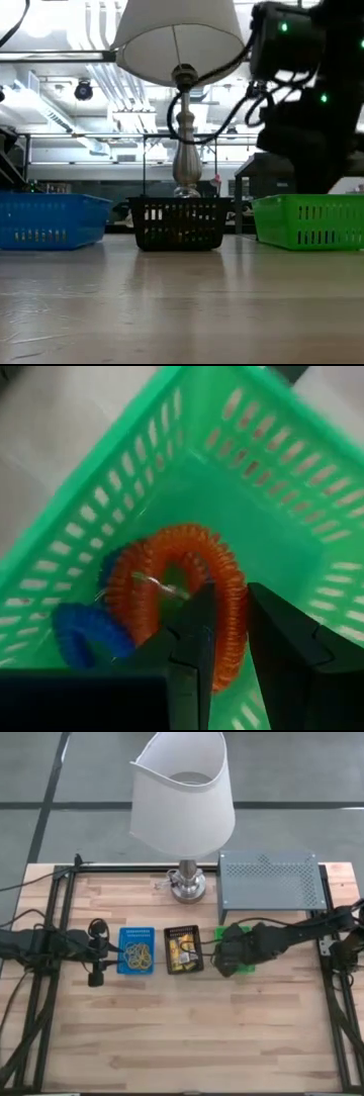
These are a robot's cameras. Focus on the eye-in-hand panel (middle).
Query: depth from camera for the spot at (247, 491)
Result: ~156 mm.
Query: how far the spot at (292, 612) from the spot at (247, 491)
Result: ~87 mm.
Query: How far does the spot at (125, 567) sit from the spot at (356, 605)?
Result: ~90 mm.
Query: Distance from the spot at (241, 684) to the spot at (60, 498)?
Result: ~111 mm.
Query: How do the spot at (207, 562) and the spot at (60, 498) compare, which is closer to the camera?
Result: The spot at (60, 498).
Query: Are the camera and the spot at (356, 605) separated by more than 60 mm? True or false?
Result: True.
